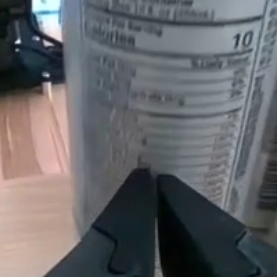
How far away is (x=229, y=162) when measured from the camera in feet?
0.365

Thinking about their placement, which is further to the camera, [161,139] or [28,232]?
[28,232]

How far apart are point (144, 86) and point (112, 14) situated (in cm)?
1.7

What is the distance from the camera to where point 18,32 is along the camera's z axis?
1.836 ft

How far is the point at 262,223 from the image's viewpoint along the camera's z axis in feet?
0.650

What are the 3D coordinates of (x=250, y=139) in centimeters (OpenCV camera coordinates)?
(2.7, 0.0, 11.1)

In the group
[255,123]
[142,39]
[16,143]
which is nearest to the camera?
[142,39]

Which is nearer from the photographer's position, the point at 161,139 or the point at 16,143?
the point at 161,139

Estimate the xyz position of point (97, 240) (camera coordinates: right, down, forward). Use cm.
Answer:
(-0.6, 1.6, 7.1)

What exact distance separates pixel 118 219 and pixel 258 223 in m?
0.134

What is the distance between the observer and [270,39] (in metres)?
0.094

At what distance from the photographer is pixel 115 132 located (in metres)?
0.106

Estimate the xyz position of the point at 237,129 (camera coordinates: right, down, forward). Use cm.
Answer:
(2.3, -0.2, 10.6)

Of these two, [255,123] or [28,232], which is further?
[28,232]

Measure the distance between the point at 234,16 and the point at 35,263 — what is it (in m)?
0.149

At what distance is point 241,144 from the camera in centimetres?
11.0

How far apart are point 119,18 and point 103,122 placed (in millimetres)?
28

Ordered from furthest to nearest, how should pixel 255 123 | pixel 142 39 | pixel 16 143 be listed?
pixel 16 143 > pixel 255 123 > pixel 142 39

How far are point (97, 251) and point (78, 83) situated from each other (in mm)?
49

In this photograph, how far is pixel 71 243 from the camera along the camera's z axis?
0.673ft

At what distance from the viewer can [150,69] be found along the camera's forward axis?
0.301 feet

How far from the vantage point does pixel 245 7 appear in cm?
8.5

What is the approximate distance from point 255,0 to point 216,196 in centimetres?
5.2
